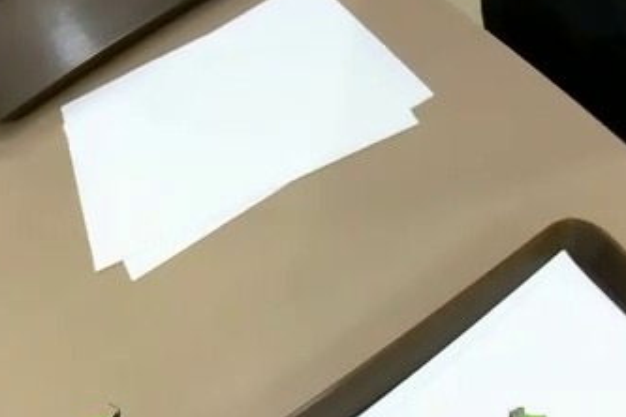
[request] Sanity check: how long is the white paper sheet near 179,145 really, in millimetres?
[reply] roughly 309 mm
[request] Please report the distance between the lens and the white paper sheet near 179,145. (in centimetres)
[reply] roughly 59.9 cm
